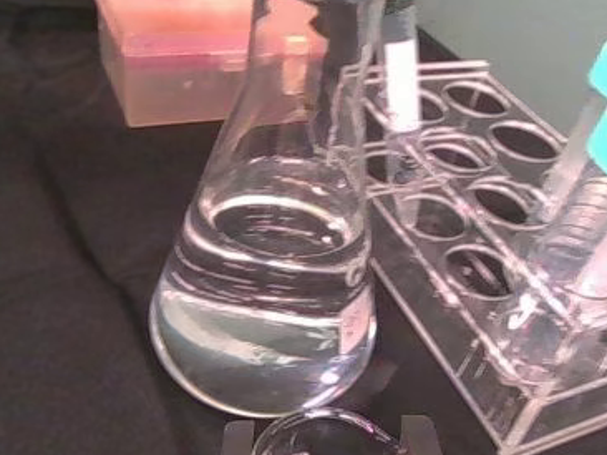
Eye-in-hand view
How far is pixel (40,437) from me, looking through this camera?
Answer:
8.3 inches.
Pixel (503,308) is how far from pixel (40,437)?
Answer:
6.4 inches.
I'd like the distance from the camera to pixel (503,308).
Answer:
9.3 inches.
